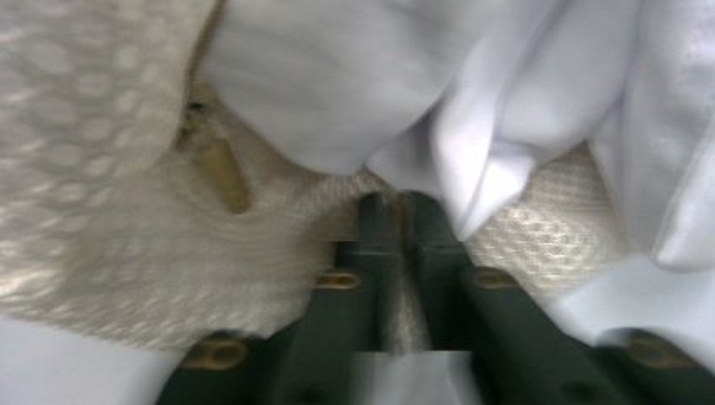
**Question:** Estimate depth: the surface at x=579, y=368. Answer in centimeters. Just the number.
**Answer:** 4.8

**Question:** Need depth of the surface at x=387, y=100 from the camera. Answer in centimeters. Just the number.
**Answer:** 8.4

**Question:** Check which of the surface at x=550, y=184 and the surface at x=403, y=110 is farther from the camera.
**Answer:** surface at x=550, y=184

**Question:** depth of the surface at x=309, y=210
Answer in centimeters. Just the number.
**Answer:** 9.8

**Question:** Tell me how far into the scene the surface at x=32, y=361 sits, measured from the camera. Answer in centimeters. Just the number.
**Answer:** 10.1

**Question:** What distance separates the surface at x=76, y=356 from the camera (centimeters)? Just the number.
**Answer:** 10.1

